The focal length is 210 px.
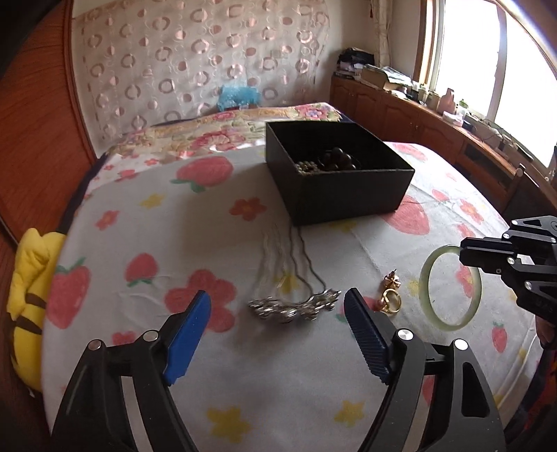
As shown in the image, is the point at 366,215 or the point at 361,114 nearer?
the point at 366,215

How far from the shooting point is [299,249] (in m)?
0.18

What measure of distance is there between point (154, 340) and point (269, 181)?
206mm

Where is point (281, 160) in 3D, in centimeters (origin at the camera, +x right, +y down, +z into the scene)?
(0.3, -7.0, 18.8)

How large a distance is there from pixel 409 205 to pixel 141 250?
296 millimetres

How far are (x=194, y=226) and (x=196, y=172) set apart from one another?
9.9 cm

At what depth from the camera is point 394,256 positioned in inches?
6.82

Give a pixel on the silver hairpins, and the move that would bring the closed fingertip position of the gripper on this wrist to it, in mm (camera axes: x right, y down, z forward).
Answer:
(296, 306), offset (13, 13, 11)

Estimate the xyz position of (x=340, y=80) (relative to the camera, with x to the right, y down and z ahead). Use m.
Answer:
(0.610, -1.526, 1.618)

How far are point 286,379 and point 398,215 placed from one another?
19.7cm

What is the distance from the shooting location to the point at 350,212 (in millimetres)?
194

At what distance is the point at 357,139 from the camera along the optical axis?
0.25 m

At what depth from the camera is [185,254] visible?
16.8 centimetres

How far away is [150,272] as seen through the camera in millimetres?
155

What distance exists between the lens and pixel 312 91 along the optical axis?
1761 mm

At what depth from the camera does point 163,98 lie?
4.506 ft

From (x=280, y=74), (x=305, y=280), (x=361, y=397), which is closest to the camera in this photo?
(x=361, y=397)

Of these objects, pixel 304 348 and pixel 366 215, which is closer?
pixel 304 348
